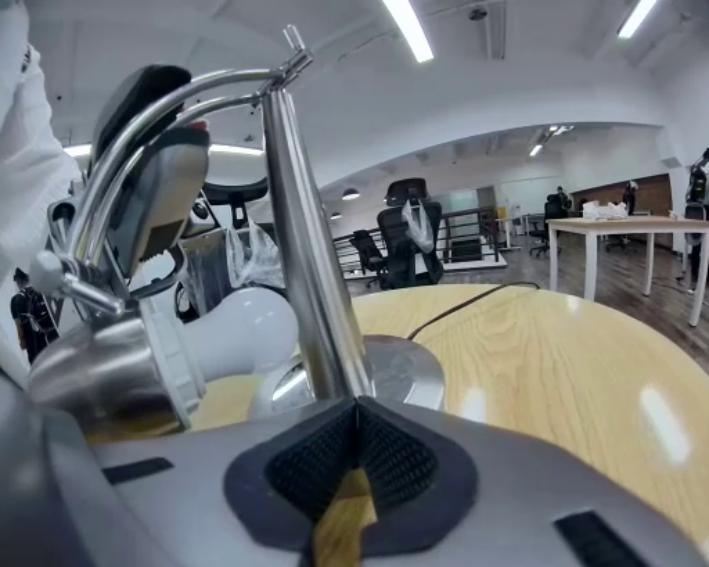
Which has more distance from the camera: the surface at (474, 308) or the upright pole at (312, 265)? The surface at (474, 308).
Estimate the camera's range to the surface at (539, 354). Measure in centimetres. ~15.3cm.
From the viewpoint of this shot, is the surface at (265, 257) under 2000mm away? Yes.
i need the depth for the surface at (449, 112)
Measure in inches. ~107.1in.
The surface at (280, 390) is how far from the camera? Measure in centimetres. ~15.3cm.
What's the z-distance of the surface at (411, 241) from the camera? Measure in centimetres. ~155.6cm.
